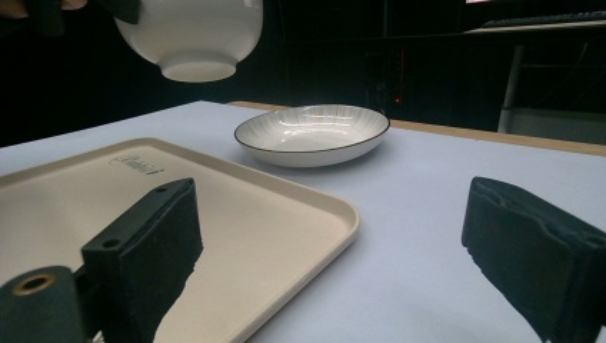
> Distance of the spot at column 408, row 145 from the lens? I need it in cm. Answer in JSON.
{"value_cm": 37.1}
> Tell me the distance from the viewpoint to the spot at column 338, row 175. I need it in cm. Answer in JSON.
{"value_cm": 31.0}
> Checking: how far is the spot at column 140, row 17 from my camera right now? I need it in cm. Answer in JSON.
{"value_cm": 20.6}
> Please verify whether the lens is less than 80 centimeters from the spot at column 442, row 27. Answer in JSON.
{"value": false}
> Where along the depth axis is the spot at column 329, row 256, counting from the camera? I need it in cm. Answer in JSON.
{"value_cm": 18.5}
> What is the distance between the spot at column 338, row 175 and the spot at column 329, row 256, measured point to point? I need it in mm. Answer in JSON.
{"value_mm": 135}
